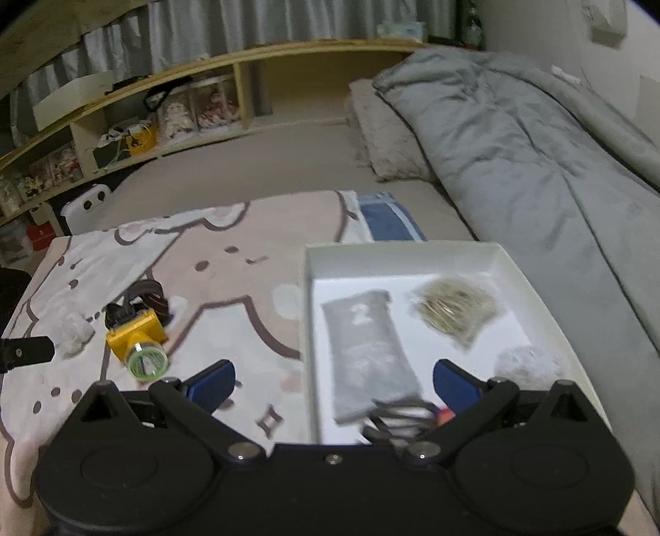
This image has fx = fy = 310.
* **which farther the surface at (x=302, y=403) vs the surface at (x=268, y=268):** surface at (x=268, y=268)
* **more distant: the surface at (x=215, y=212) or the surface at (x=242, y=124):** surface at (x=242, y=124)
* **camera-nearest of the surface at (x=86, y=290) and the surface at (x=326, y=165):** surface at (x=86, y=290)
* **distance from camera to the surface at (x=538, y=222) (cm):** 35.4
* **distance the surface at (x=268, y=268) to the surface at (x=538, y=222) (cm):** 38.4
